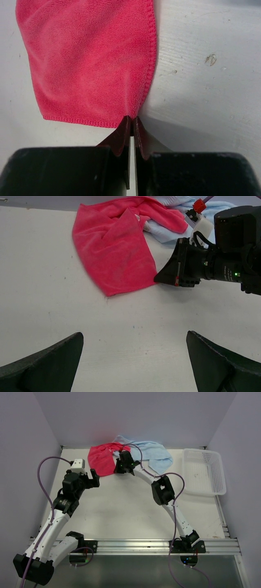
**Hey, is the blue towel at <162, 229> within 0.94 metres of your fingertips right now? True or false?**
True

